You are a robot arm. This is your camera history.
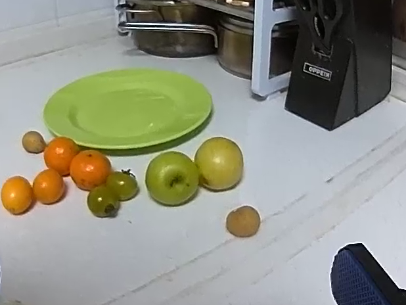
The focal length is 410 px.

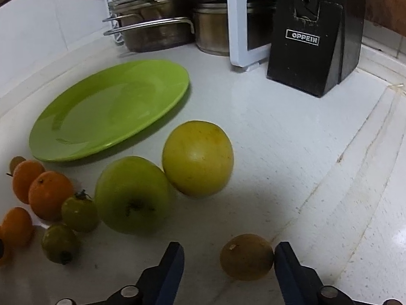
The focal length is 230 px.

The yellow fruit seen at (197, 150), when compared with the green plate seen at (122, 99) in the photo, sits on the right.
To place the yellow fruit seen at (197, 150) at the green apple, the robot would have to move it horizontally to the left in the image.
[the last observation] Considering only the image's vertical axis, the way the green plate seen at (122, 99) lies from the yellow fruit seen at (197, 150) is up.
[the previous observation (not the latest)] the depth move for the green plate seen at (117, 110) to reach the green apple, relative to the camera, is closer
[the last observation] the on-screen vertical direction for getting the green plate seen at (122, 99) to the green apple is down
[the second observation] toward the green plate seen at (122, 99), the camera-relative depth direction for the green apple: farther
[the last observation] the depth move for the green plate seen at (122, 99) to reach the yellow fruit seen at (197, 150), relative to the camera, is closer
